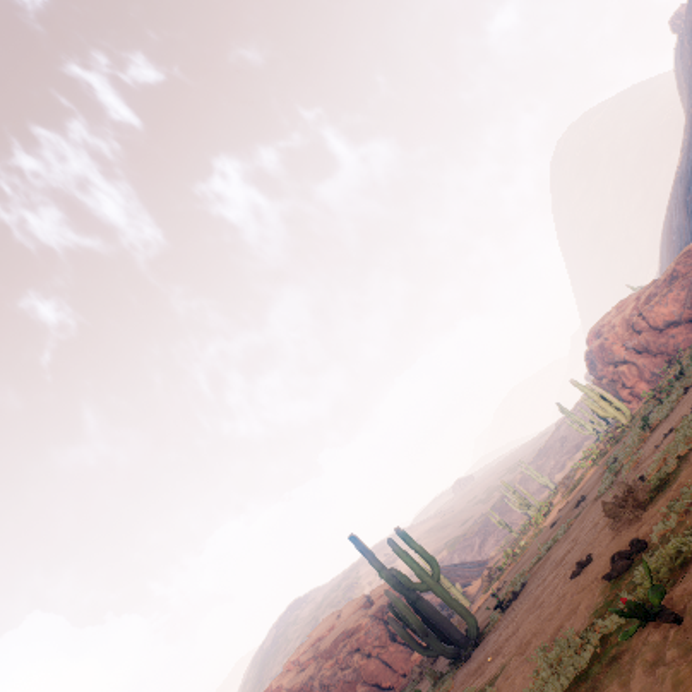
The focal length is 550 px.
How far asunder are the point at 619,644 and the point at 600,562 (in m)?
3.40

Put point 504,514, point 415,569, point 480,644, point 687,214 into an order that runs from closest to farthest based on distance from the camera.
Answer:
1. point 480,644
2. point 415,569
3. point 687,214
4. point 504,514

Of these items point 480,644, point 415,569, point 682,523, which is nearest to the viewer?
point 682,523

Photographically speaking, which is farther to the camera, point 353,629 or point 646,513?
point 353,629

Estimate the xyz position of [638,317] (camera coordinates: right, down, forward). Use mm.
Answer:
(16455, -1561, 31901)

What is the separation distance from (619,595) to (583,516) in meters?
9.15

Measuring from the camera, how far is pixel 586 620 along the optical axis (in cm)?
561

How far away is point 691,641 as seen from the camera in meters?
3.18

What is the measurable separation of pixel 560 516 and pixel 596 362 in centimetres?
1898

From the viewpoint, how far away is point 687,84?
75.3 meters

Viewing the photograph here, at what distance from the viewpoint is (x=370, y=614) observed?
80.1 feet

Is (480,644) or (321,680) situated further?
(321,680)

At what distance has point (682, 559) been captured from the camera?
13.7 ft

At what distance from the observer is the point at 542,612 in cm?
842

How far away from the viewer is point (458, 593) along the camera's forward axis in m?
29.0

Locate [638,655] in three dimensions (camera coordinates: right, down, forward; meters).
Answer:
(1.94, 2.07, 3.73)

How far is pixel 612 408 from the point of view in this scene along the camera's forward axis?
967 inches

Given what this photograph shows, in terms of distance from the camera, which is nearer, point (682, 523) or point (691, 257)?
point (682, 523)

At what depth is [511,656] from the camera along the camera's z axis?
770 cm

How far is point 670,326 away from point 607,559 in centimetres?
2770

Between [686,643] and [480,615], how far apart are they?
15449 mm

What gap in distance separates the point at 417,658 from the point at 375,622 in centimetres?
248

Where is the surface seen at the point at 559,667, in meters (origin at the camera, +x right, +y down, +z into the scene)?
(1.93, 2.92, 5.03)
